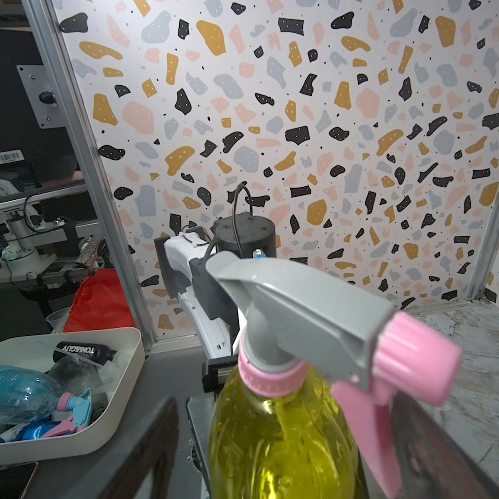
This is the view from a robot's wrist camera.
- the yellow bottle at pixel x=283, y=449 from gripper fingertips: 43mm
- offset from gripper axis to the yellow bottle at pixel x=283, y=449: left by 1mm; down by 41mm
